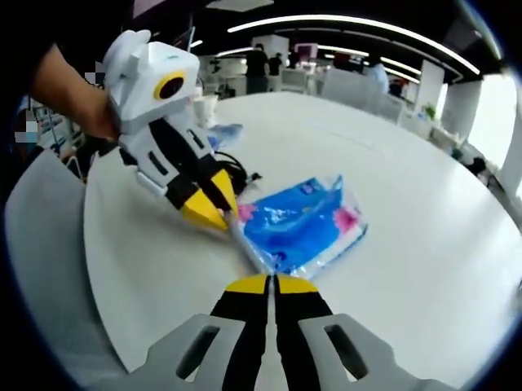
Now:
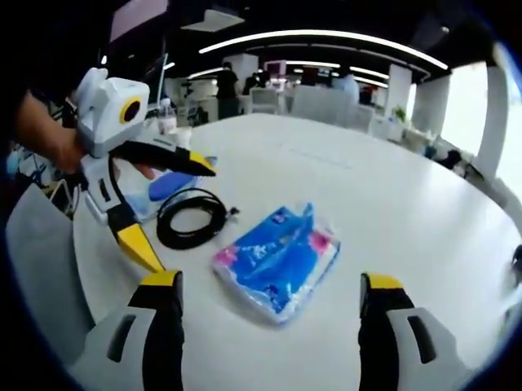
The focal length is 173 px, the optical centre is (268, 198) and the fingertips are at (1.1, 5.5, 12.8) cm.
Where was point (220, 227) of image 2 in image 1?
[240, 190]
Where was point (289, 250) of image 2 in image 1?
[308, 219]
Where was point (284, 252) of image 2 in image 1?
[301, 220]
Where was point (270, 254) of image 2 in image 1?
[289, 220]
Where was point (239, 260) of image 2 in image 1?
[254, 218]
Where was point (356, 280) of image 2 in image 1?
[377, 267]
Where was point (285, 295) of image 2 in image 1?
[291, 264]
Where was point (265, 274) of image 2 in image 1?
[277, 238]
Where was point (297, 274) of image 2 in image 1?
[312, 246]
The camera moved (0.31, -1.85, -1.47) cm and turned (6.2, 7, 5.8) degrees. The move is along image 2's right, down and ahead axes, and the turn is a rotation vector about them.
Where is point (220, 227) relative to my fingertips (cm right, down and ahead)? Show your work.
In image 1: (240, 190)
Lens distortion: too large to triangulate
Depth by eye ≈ 22.5 cm
Right of the camera ≈ -6.4 cm
Down from the camera ≈ 3.9 cm
Offset = (right, down, depth) - fingertips = (-6.4, 3.9, 22.5) - (1.1, 5.5, 12.8) = (-7.5, -1.6, 9.7) cm
Between the fingers? no
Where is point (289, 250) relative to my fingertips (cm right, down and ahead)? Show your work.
In image 1: (308, 219)
Lens distortion: too large to triangulate
Depth by eye ≈ 17.1 cm
Right of the camera ≈ 2.2 cm
Down from the camera ≈ 5.3 cm
Offset = (right, down, depth) - fingertips = (2.2, 5.3, 17.1) - (1.1, 5.5, 12.8) = (1.1, -0.2, 4.3) cm
Between the fingers? no
